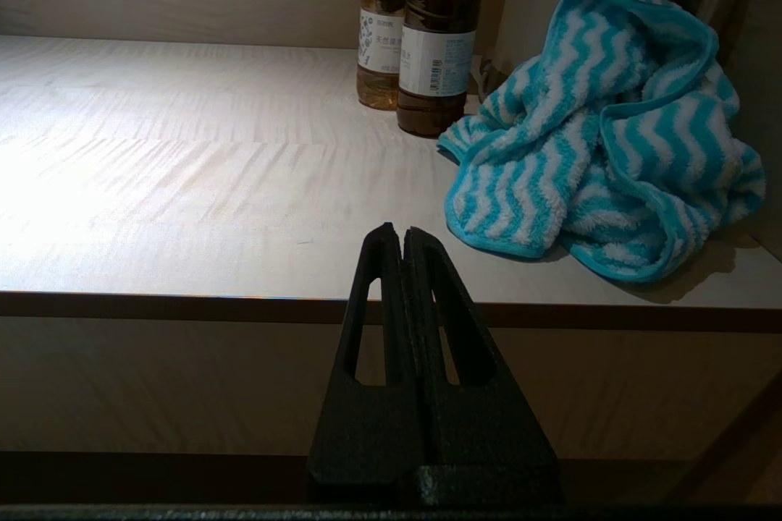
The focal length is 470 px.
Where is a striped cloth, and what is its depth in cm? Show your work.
Position in the image: (606, 165)
Edge pixels: (525, 256), (717, 40)
Span in the image = sqrt((717 - 525)**2 + (256 - 40)**2) = 289 px
Actual span ~ 17.7 cm
Distance from the camera = focal length * actual span / span in the image = 470 * 17.7 / 289 = 28.8 cm
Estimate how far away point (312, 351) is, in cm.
29.0
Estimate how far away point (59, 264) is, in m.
0.28
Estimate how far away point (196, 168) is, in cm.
38.3
